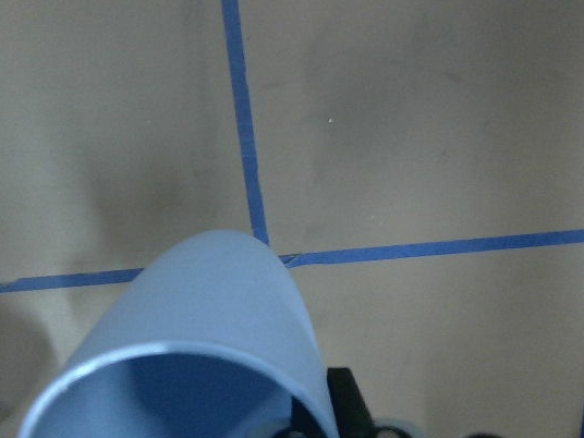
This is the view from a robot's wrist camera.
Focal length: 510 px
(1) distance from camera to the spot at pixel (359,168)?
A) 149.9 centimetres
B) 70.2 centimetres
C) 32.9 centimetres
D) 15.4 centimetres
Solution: C
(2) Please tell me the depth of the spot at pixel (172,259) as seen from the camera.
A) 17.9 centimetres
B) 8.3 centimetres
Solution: A
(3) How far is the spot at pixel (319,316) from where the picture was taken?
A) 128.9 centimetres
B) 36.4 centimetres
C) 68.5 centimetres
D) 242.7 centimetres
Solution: B
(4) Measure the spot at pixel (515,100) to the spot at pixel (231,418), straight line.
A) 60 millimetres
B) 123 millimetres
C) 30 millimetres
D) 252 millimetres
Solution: D
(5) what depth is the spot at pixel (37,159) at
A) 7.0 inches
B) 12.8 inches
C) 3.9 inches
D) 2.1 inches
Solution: B
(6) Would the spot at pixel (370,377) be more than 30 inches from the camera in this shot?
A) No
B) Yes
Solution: A
